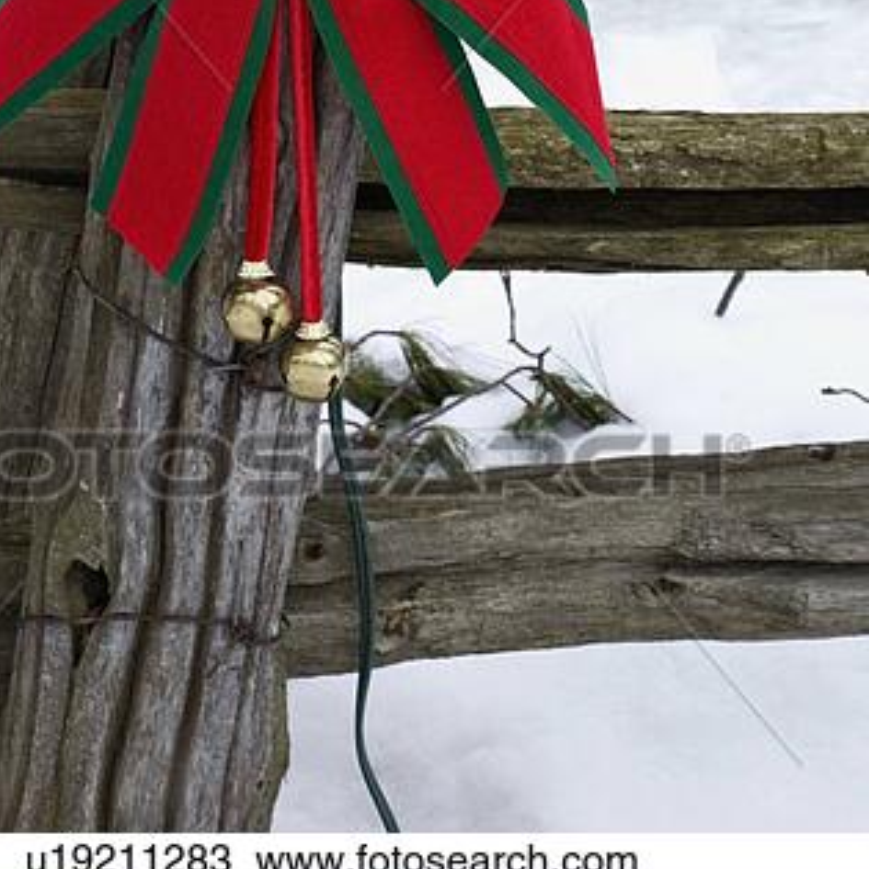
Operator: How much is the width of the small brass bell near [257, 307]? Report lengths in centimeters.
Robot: 3
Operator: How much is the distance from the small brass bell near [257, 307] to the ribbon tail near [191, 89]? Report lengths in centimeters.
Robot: 12
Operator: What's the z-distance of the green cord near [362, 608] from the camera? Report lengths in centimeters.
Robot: 178
